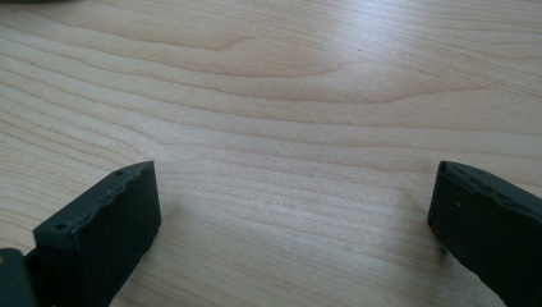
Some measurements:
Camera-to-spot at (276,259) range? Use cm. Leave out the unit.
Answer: 9.1
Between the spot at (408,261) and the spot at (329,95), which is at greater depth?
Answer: spot at (329,95)
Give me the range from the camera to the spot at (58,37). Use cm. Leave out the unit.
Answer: 13.8
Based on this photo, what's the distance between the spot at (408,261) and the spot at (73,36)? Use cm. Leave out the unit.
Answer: 17.9
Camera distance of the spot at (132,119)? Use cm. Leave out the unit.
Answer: 11.6
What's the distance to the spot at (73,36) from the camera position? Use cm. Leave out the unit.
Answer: 13.9
